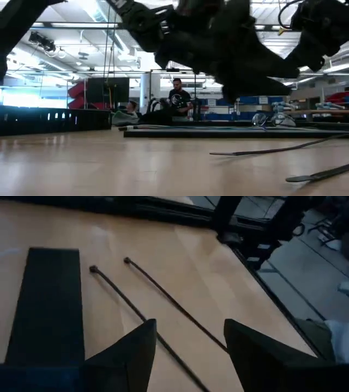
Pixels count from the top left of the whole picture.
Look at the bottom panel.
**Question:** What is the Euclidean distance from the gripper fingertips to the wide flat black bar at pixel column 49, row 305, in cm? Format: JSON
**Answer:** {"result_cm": 14.3}

